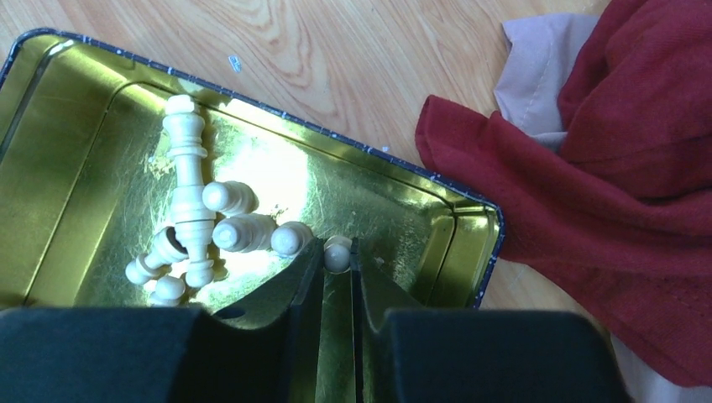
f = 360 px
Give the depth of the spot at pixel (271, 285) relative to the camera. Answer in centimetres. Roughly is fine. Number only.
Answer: 9
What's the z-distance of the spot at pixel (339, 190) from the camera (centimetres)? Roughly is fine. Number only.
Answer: 17
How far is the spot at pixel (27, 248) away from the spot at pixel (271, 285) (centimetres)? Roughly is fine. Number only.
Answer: 13
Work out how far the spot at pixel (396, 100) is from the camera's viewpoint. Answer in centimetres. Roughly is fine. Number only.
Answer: 17
